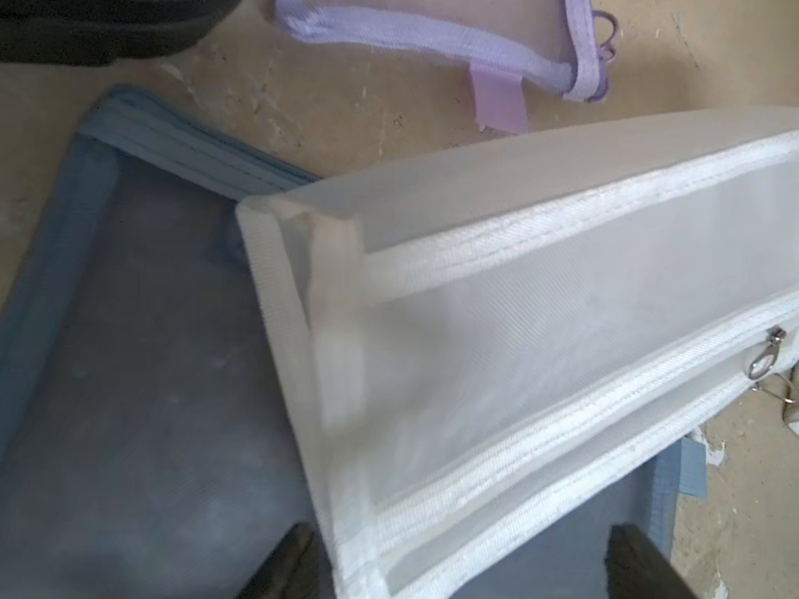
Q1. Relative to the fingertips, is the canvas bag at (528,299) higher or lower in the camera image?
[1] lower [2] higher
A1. 2

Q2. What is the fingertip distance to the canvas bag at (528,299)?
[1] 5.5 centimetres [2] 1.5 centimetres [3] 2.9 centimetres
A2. 1

